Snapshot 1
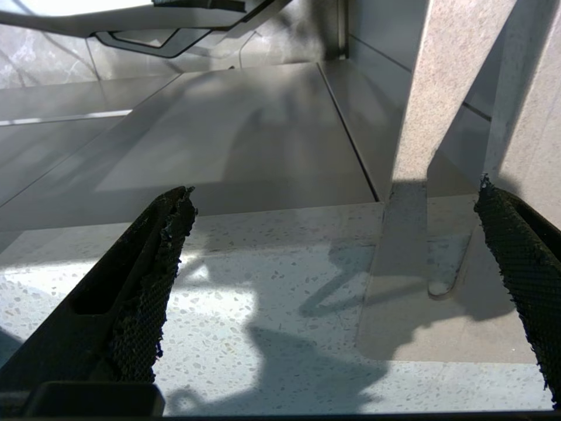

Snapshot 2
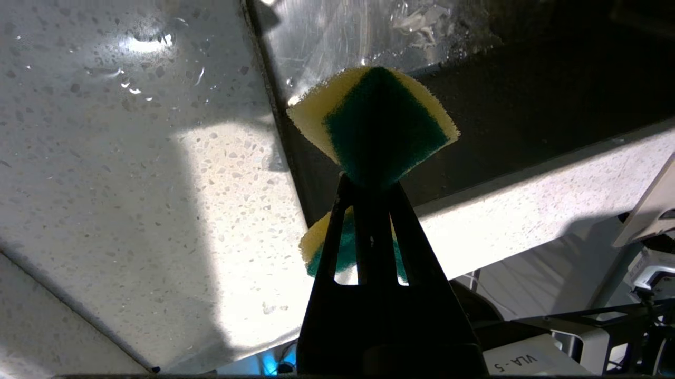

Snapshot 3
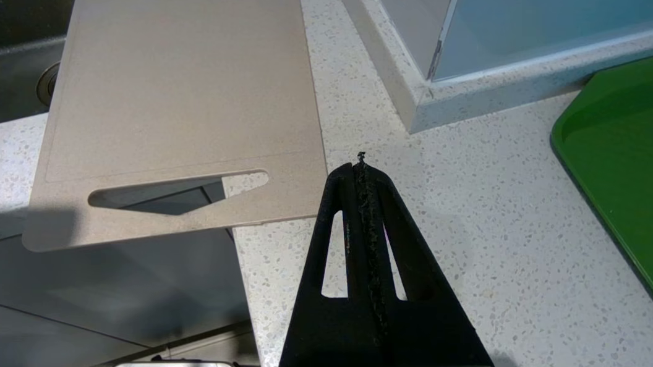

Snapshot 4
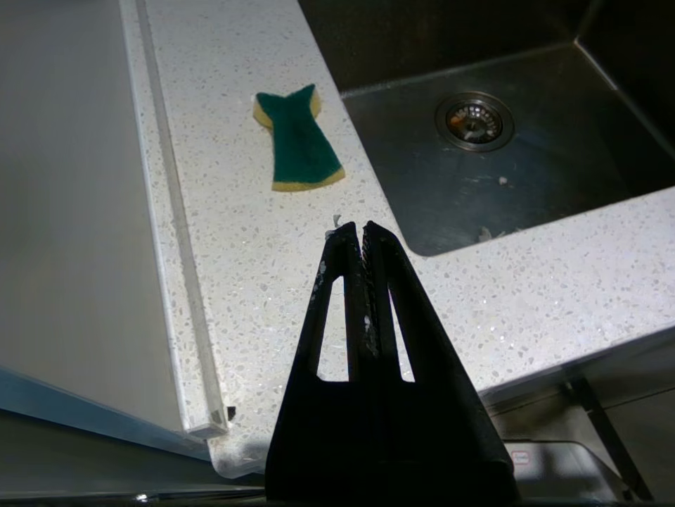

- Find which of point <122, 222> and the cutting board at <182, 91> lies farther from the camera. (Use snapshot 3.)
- The cutting board at <182, 91>
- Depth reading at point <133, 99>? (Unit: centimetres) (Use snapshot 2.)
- 15.1 centimeters
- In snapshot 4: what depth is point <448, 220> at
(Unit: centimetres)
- 60.4 centimeters
